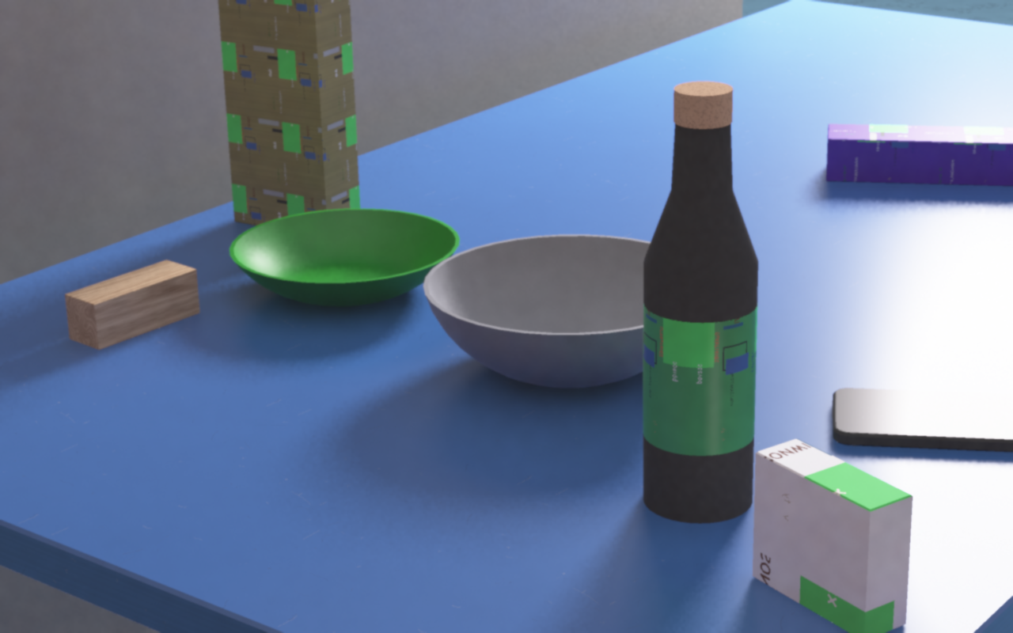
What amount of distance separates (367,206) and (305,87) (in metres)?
0.145

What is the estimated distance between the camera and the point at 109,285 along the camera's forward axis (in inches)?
52.87

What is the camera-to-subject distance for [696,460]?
41.49 inches

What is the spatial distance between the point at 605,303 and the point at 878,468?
0.880 feet

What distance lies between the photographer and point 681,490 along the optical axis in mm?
1062

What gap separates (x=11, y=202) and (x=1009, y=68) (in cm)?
99.2

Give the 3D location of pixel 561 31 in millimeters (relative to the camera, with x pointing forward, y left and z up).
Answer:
(2073, -57, 296)

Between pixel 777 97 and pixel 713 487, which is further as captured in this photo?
pixel 777 97

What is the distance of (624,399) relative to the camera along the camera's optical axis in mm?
1224

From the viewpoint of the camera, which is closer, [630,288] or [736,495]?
[736,495]

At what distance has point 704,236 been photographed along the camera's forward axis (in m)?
1.017

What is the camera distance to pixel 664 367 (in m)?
1.043

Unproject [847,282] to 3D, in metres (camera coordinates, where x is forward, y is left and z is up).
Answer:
(1.411, -0.241, 0.024)

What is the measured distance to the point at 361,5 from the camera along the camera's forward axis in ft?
5.957

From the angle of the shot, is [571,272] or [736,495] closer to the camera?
[736,495]

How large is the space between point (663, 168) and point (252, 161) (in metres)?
0.357

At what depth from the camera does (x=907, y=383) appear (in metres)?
1.239
